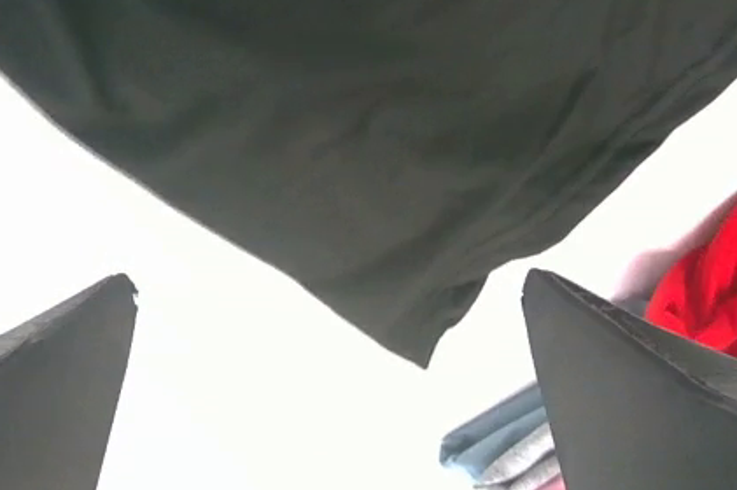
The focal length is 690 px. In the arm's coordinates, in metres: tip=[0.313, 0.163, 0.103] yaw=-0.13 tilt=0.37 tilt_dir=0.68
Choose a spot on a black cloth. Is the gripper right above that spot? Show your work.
Black cloth: pixel (379, 23)
Spot straight below the gripper: (257, 109)
Offset right in the picture ~ 0.040 m
Offset up in the picture ~ 0.024 m
Picture right, in the arm's axes = (cos(yaw), sin(yaw)) = (cos(-0.13), sin(-0.13)) = (0.992, -0.130)
Picture up, in the arm's axes = (-sin(yaw), cos(yaw)) = (0.130, 0.992)
Move = offset right * picture right + offset up * picture up = 0.040 * (0.992, -0.130) + 0.024 * (0.130, 0.992) = (0.043, 0.019) m
New position = tip + move = (0.313, 0.163) + (0.043, 0.019) = (0.356, 0.182) m
Length of the move = sqrt(0.043**2 + 0.019**2) = 0.047 m
Lined up (within 0.02 m)? 0.047 >= 0.02, so no
